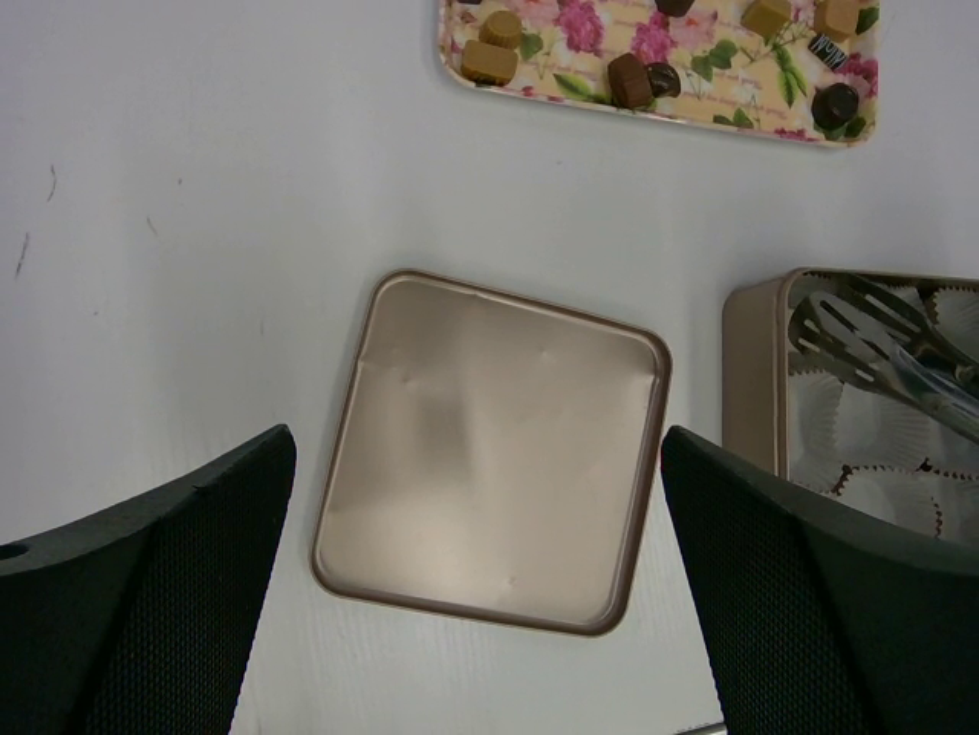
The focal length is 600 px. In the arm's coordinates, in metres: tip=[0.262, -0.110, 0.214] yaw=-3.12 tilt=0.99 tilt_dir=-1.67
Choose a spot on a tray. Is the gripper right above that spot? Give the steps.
Tray: at (566, 69)
Where the gripper would land: (418, 437)
Gap right in the image ≈ 0.089 m
Gap up in the image ≈ 0.227 m
Image right, in the arm's axes = (cos(yaw), sin(yaw)) = (cos(-3.12), sin(-3.12)) = (-1.000, -0.022)
Image up, in the arm's axes = (-sin(yaw), cos(yaw)) = (0.022, -1.000)
Move = gap right × image right + gap up × image up = 0.089 × (-1.000, -0.022) + 0.227 × (0.022, -1.000) = (-0.084, -0.229) m
Target = tip + move = (0.262, -0.110) + (-0.084, -0.229) = (0.178, -0.339) m
Length of the move = √((-0.084)² + (-0.229)²) = 0.244 m
Lined up (within 0.02 m)? 0.244 ≥ 0.02, so no
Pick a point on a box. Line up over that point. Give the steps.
Box: at (753, 385)
Where the gripper would land: (418, 437)
Gap right in the image ≈ 0.195 m
Gap up in the image ≈ 0.031 m
Image right, in the arm's axes = (cos(yaw), sin(yaw)) = (cos(-3.12), sin(-3.12)) = (-1.000, -0.022)
Image up, in the arm's axes = (-sin(yaw), cos(yaw)) = (0.022, -1.000)
Move = gap right × image right + gap up × image up = 0.195 × (-1.000, -0.022) + 0.031 × (0.022, -1.000) = (-0.194, -0.035) m
Target = tip + move = (0.262, -0.110) + (-0.194, -0.035) = (0.068, -0.145) m
Length of the move = √((-0.194)² + (-0.035)²) = 0.197 m
Lined up before moving (within 0.02 m)? 0.197 ≥ 0.02, so no
